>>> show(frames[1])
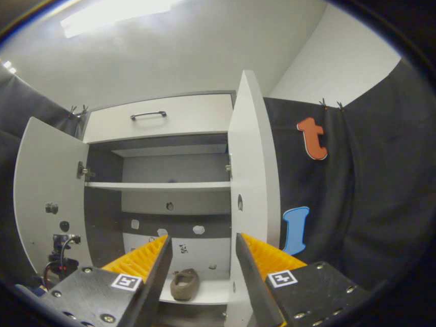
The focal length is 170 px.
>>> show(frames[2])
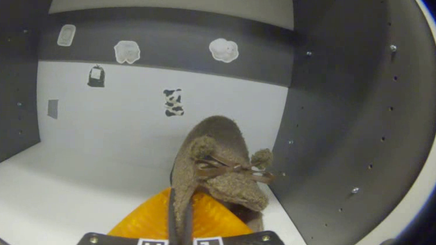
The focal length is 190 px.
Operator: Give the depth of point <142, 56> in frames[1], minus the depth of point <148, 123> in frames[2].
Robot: 891 mm
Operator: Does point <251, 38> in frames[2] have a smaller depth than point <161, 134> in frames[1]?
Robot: Yes
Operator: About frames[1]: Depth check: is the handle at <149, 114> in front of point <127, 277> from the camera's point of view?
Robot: No
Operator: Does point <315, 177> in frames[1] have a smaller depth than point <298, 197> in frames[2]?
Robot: No
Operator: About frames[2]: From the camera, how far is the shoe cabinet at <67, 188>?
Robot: Approximately 198 mm
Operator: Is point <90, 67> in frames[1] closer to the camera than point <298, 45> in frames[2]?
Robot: No
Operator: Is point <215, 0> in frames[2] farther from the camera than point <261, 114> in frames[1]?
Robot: Yes
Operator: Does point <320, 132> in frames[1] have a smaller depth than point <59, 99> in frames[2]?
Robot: No
